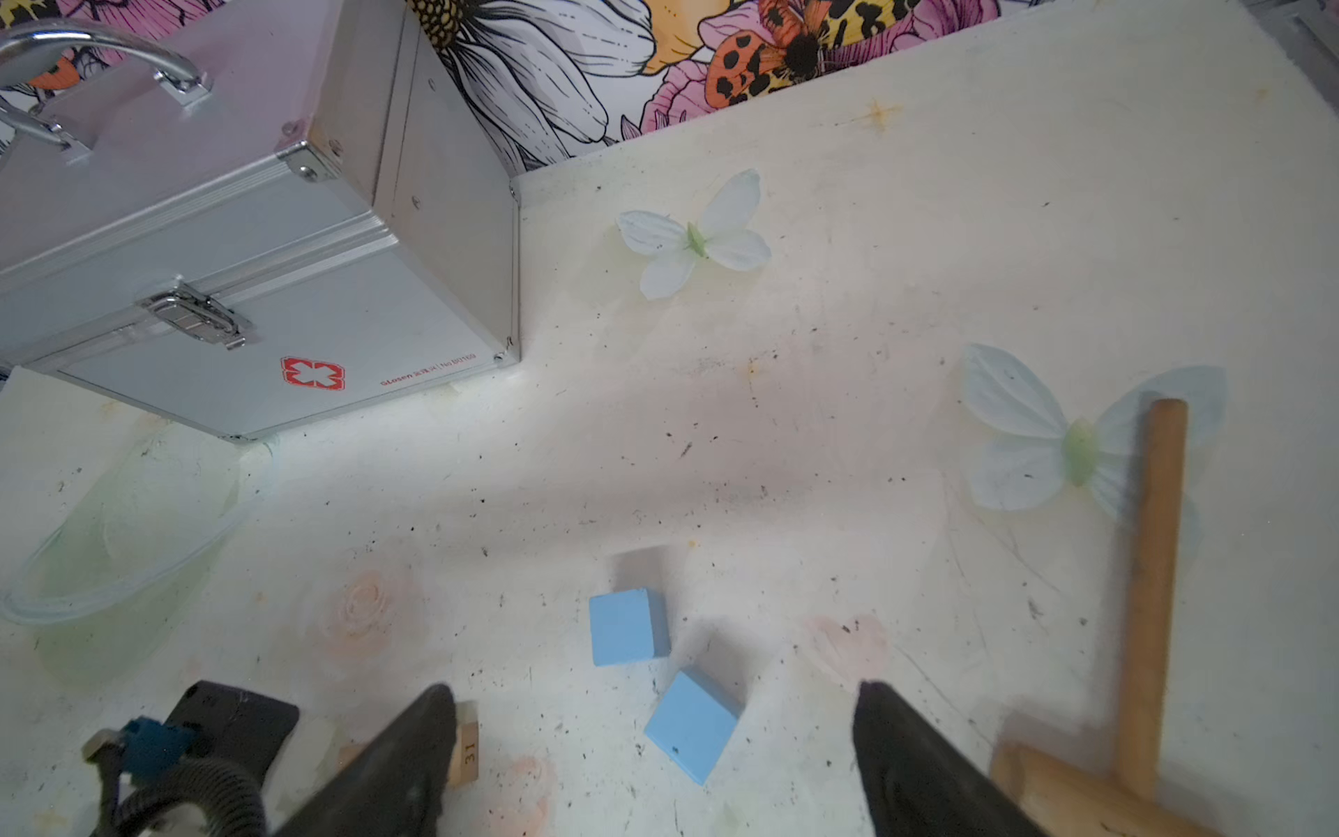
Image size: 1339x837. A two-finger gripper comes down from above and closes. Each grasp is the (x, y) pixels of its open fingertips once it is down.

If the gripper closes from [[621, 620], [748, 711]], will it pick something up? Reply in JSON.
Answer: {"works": false, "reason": "blocked"}

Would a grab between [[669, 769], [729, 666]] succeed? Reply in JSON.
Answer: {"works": true}

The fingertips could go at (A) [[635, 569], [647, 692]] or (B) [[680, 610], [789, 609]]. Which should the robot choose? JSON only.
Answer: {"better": "A", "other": "misses"}

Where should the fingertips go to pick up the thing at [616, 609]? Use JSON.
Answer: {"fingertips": [[629, 563], [638, 702]]}

